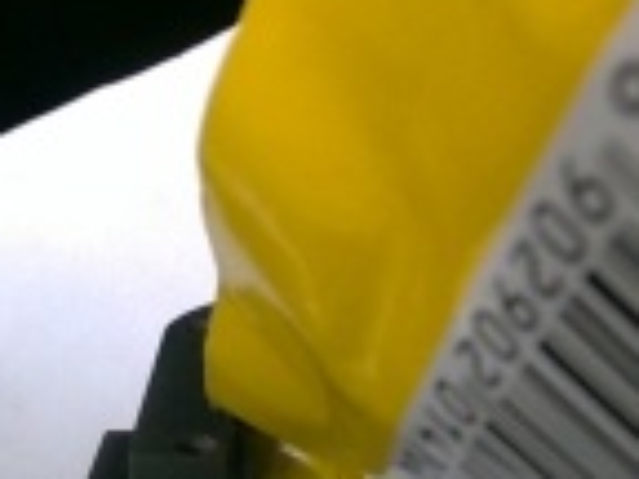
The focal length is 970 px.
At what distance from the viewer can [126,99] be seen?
0.406 meters

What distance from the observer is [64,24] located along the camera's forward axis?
0.955 m

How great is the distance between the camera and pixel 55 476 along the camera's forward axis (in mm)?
277

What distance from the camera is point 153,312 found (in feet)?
1.039

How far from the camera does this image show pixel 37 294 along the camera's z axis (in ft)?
1.092

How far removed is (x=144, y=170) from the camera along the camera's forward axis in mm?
371

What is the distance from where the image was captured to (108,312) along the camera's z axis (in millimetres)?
321

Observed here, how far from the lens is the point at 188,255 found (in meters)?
0.333
